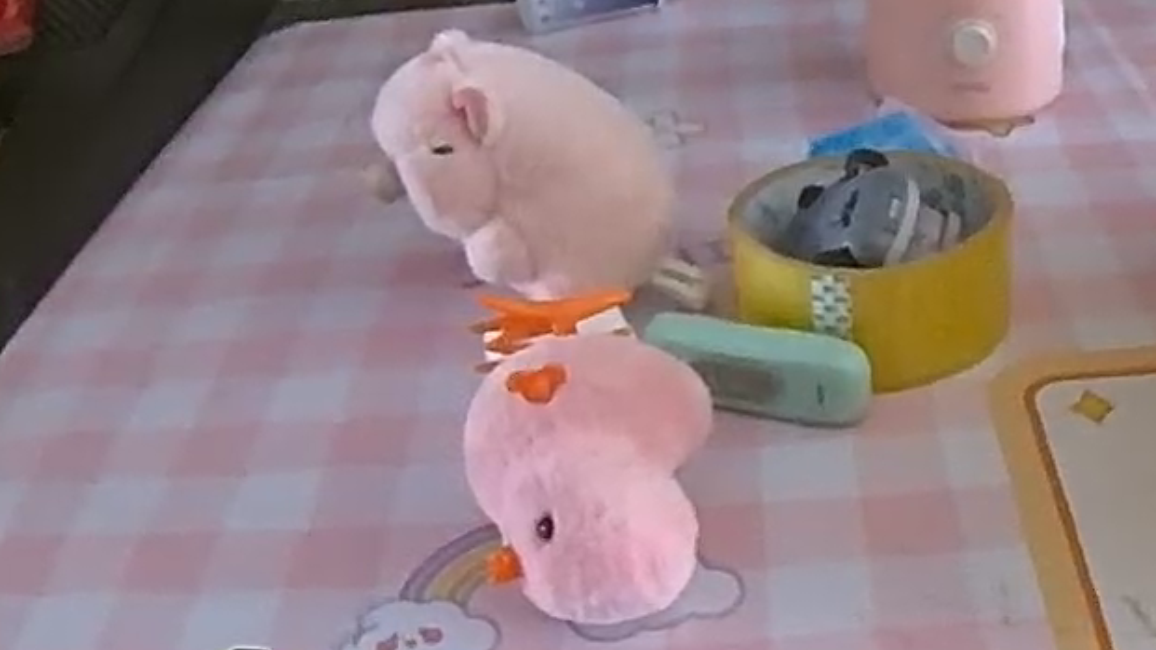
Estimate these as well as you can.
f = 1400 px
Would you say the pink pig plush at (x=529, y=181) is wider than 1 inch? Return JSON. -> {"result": true}
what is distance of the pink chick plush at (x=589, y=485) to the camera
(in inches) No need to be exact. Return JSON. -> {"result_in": 13}
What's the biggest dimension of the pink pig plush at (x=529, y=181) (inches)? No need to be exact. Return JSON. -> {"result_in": 4}
